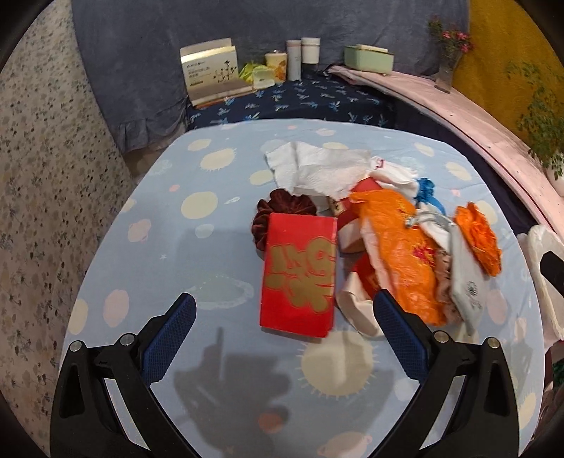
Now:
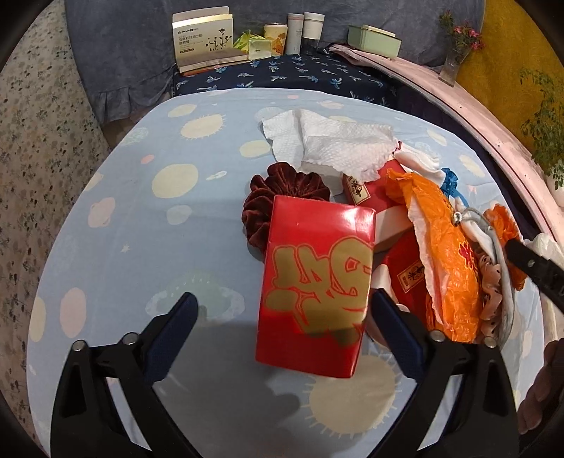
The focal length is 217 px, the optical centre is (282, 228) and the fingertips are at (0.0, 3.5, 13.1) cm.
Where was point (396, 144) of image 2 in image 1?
[377, 163]
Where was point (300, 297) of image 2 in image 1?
[287, 278]
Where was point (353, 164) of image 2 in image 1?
[331, 186]
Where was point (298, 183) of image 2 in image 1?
[292, 204]
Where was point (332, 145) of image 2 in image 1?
[316, 172]
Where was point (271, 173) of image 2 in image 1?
[272, 197]
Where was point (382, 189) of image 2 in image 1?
[351, 205]
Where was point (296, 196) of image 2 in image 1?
[290, 213]
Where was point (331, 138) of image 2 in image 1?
[318, 166]
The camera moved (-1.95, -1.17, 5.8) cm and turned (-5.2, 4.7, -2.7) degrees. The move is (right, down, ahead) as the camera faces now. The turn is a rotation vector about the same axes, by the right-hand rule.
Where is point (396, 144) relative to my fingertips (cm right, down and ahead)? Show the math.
In image 1: (377, 163)
Lens distortion: too large to triangulate
Estimated depth ≈ 17.4 cm
Right of the camera ≈ 10.8 cm
Down from the camera ≈ -7.9 cm
From the fingertips = (right, down, depth) - fingertips = (10.8, -7.9, 17.4) - (0.0, 3.5, 13.1) = (10.8, -11.4, 4.3) cm
If I closed now, would that point be between the fingertips? no
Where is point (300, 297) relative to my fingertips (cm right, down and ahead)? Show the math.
In image 1: (287, 278)
Lens distortion: small
Without the rotation = (287, 278) rotated by (5.2, -4.7, 2.7) degrees = (267, 257)
Shift in y = 257 - 297 = -40 px
Pixels from centre = 257 - 228 = 29 px
Depth = (focal length · move down - pixels from centre · move ahead) / shift = (217 · (-1.17) - 29 · 5.8) / (-40) = (-253.89 - 168.2) / (-40) = -422.09 / (-40) = 10.6 cm
Right of the camera = (x - centre x) · depth / focal length = (300 - 282) · 10.6 / 217 = 0.9 cm
Down from the camera = (y - centre y) · depth / focal length = (297 - 228) · 10.6 / 217 = 3.4 cm
From the fingertips = (right, down, depth) - fingertips = (0.9, 3.4, 10.6) - (0.0, 3.5, 13.1) = (0.9, -0.1, -2.5) cm
If I closed now, would that point be between the fingertips? yes
